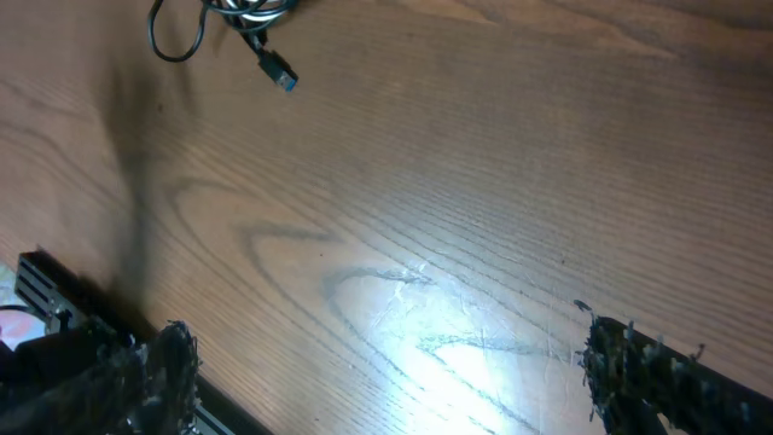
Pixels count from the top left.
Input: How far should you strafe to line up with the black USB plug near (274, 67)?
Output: It's 0.093 metres left.
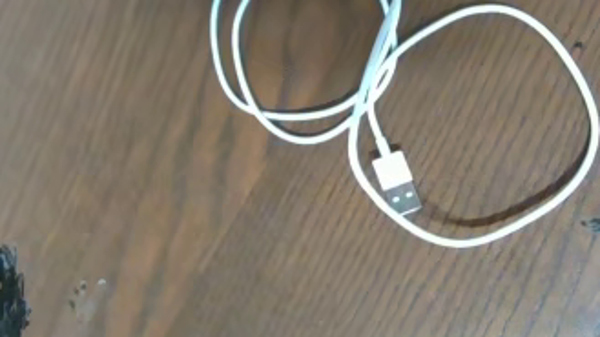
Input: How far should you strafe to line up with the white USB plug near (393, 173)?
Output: It's 0.037 metres right.
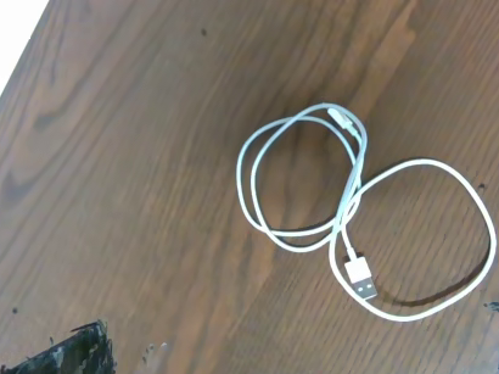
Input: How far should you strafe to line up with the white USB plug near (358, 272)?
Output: It's 0.037 metres right.
